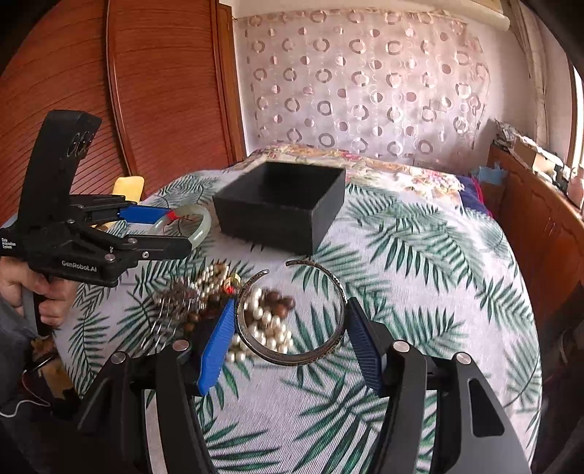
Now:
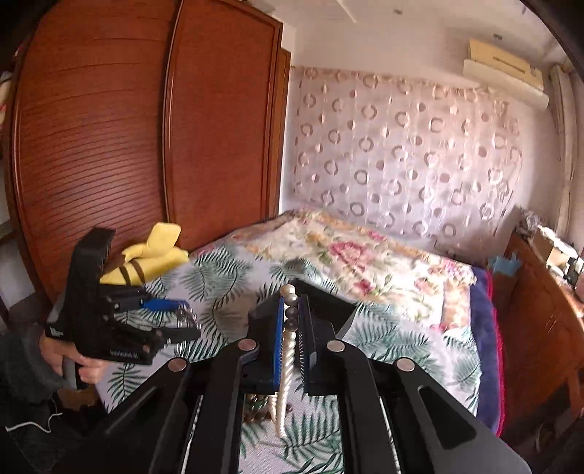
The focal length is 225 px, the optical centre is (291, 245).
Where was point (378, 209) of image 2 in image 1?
[348, 136]
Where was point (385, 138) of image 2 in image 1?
[343, 66]
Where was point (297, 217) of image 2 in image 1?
[266, 153]
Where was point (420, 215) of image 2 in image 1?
[392, 135]
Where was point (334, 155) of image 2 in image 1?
[293, 92]
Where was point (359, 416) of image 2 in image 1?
on the gripper
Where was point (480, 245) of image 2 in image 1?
[460, 159]
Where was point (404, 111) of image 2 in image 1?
[357, 38]
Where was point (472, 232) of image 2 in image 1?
[450, 147]
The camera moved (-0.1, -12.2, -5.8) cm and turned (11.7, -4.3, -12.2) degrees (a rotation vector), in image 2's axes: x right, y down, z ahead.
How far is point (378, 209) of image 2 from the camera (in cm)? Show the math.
Match in image 1: (348, 136)
Lens distortion: too large to triangulate
Estimated depth ≈ 200.4 cm
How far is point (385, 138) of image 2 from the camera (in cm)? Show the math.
Match in image 1: (343, 66)
Lens distortion: too large to triangulate
Estimated depth ≈ 171.0 cm
